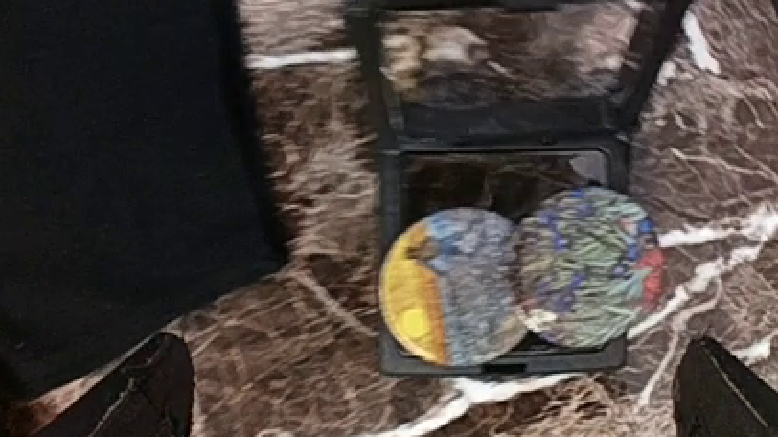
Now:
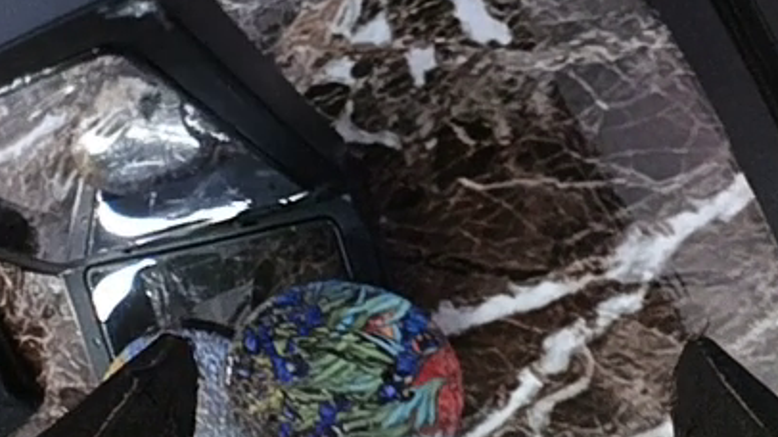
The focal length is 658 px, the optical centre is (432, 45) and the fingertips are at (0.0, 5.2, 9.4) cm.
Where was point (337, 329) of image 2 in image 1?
[600, 220]
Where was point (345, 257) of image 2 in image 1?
[603, 180]
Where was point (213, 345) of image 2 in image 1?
[500, 223]
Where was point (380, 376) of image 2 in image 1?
[616, 258]
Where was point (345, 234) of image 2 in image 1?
[609, 163]
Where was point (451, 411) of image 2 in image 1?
[651, 291]
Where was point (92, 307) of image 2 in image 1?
[397, 184]
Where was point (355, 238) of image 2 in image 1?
[614, 168]
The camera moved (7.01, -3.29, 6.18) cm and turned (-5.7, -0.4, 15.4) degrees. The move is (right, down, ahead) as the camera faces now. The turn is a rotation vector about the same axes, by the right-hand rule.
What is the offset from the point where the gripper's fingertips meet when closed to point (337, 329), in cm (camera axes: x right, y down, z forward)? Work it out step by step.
In image 1: (600, 220)
Lens distortion: large, but it mostly cancels out here
With the camera's turn undone = (600, 220) rotated by (5.7, 0.4, -15.4) degrees = (633, 102)
Disparity in x = 633 - 337 = 296 px
Pixels from centre = 633 - 432 = 201 px
Depth = (focal length · move right - pixels from centre · move ahead) / disparity = (658 · 7.01 - 201 · 6.18) / 296 = (4612.58 - 1242.18) / 296 = 3370.4 / 296 = 11.4 cm
Right of the camera ≈ -1.8 cm
Down from the camera ≈ 5.3 cm
From the fingertips = (right, down, depth) - fingertips = (-1.8, 5.3, 11.4) - (0.0, 5.2, 9.4) = (-1.8, 0.1, 2.0) cm
Is that point where the fingertips would close? no
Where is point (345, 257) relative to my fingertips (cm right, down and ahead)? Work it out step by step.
In image 1: (603, 180)
Lens distortion: small
With the camera's turn undone = (603, 180) rotated by (5.7, 0.4, -15.4) degrees = (627, 64)
Disparity in x = 627 - 345 = 282 px
Pixels from centre = 627 - 432 = 195 px
Depth = (focal length · move right - pixels from centre · move ahead) / disparity = (658 · 7.01 - 195 · 6.18) / 282 = (4612.58 - 1205.1) / 282 = 3407.48 / 282 = 12.1 cm
Right of the camera ≈ -1.7 cm
Down from the camera ≈ 4.1 cm
From the fingertips = (right, down, depth) - fingertips = (-1.7, 4.1, 12.1) - (0.0, 5.2, 9.4) = (-1.7, -1.1, 2.7) cm
Is that point where the fingertips would close? no
